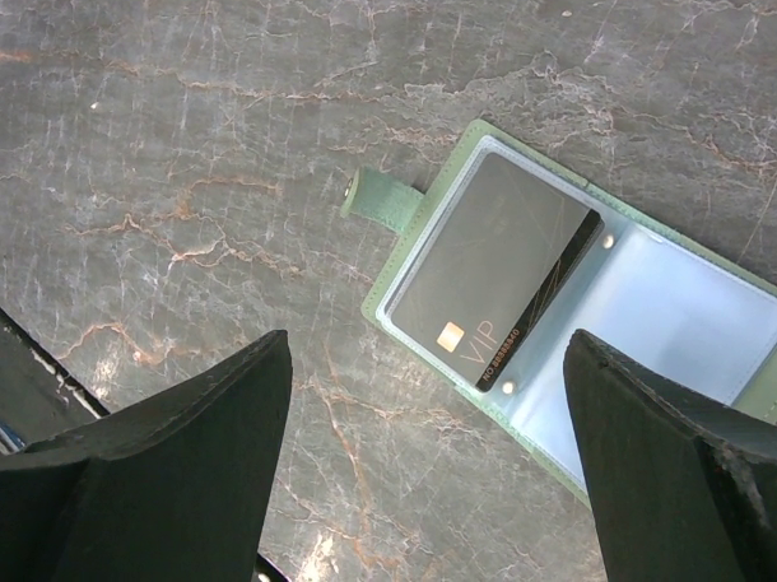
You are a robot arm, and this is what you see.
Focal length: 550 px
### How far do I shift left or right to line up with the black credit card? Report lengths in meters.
0.035 m right

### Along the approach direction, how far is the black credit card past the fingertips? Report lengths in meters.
0.072 m

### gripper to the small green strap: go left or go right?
left

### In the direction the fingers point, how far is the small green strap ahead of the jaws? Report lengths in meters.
0.100 m

